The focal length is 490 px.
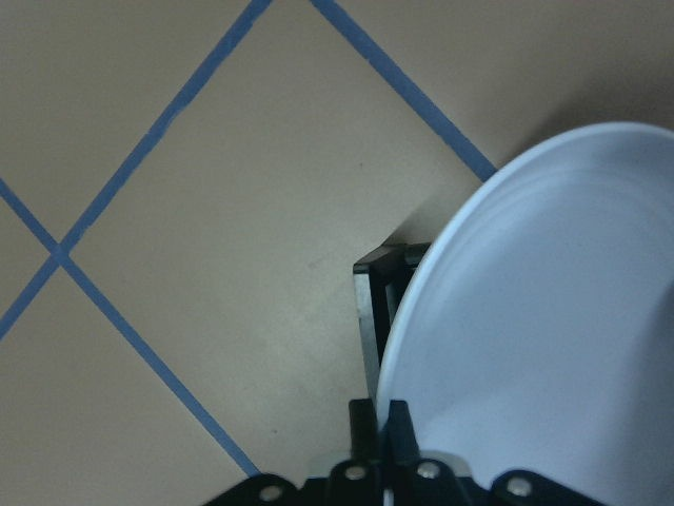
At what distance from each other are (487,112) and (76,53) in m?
0.257

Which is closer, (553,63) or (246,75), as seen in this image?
(553,63)

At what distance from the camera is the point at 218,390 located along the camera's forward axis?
13.02 inches

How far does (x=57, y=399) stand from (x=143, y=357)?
8.4 centimetres

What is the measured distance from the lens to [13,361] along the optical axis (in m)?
0.366

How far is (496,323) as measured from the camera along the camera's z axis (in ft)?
0.638

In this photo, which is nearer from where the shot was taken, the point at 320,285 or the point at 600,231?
the point at 600,231

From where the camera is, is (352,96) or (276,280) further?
(276,280)

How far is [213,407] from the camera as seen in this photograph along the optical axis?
13.16 inches

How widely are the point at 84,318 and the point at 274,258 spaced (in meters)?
0.151

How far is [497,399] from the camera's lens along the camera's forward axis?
200 millimetres

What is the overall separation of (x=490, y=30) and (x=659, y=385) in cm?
18.7

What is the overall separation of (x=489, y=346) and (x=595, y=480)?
0.244 ft

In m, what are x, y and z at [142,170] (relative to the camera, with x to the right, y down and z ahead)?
(-0.130, -0.052, 0.316)

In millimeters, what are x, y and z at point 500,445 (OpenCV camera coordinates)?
(63, 79, 201)

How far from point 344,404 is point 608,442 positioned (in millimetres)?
152

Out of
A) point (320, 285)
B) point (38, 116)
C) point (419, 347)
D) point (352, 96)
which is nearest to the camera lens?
point (419, 347)

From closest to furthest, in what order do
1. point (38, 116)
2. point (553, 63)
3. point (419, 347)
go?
point (419, 347)
point (553, 63)
point (38, 116)

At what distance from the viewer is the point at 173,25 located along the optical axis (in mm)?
293

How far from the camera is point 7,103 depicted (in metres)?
0.332

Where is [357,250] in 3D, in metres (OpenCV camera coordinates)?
(0.007, -0.001, 0.290)

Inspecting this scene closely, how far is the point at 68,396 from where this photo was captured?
0.359 m

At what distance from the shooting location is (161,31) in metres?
0.295
